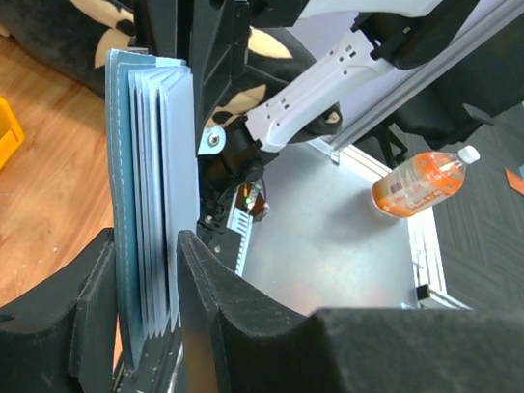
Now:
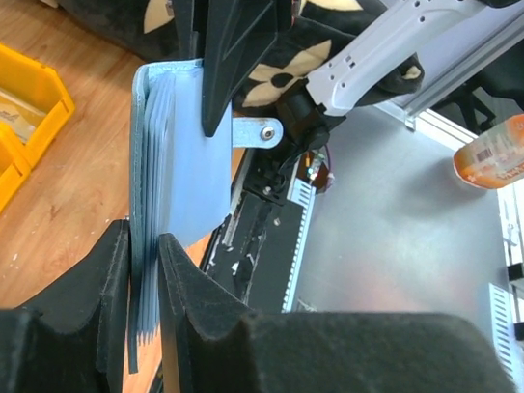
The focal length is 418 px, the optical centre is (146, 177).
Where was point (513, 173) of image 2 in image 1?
[419, 204]
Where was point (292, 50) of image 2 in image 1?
[232, 91]
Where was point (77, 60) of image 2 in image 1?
[27, 89]
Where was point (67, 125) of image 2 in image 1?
[16, 153]
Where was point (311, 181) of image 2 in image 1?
[248, 210]
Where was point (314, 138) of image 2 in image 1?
[250, 171]
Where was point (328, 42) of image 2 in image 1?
[263, 86]
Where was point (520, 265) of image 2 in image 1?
[426, 286]
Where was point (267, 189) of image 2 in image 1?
[208, 218]
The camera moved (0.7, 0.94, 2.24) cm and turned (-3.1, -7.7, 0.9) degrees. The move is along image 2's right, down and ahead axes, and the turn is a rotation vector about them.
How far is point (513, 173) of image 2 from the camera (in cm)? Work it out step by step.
In image 1: (419, 204)
Lens distortion: too large to triangulate
Depth by eye ≈ 74.5 cm
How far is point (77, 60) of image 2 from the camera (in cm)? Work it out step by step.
In image 1: (27, 89)
Lens distortion: small
Without the rotation = (27, 89) rotated by (3.1, 7.7, -0.9) degrees = (83, 69)
Disparity in y = 69 - 60 = 9 px, too small to triangulate
Depth by eye ≈ 68.1 cm
